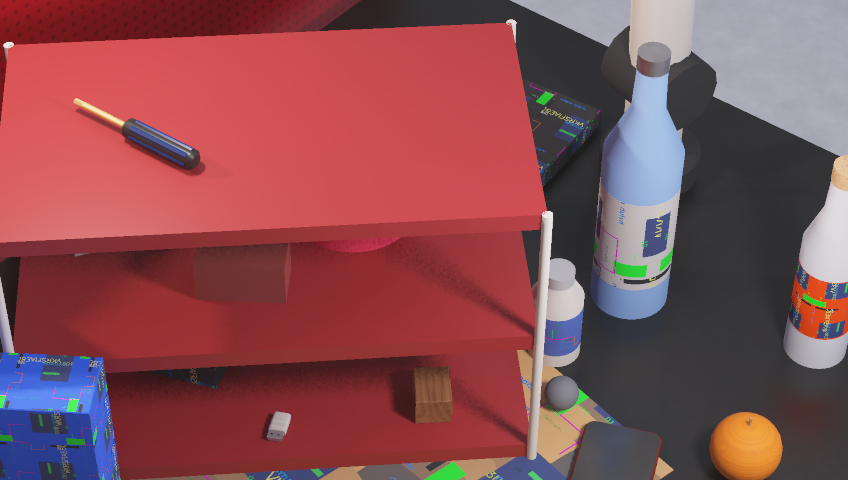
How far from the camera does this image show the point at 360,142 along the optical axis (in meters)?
1.723

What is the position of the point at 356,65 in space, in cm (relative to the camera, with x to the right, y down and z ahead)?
(-6.0, -15.4, 179.9)

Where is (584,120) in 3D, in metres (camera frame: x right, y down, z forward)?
(0.172, -0.128, 2.181)

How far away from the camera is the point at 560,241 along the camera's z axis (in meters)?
2.075

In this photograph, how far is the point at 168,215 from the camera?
165.5 cm

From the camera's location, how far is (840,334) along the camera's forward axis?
192.2 cm

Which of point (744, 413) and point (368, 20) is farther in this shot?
point (368, 20)

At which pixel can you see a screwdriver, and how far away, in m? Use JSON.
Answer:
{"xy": [150, 138], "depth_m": 1.698}

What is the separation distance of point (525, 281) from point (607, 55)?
35.5cm

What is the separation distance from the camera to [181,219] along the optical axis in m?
1.652

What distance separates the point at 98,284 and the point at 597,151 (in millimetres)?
620

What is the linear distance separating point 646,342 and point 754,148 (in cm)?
32.0

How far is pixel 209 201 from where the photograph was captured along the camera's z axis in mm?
1668

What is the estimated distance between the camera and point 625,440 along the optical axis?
1.869 metres

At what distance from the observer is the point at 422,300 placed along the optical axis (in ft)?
5.862

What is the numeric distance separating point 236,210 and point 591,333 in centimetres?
46.4

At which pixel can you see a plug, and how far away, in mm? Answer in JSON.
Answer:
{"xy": [278, 426], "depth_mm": 1857}

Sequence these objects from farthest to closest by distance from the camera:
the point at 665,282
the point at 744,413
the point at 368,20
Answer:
the point at 368,20 → the point at 665,282 → the point at 744,413

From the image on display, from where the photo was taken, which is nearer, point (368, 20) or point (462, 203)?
point (462, 203)
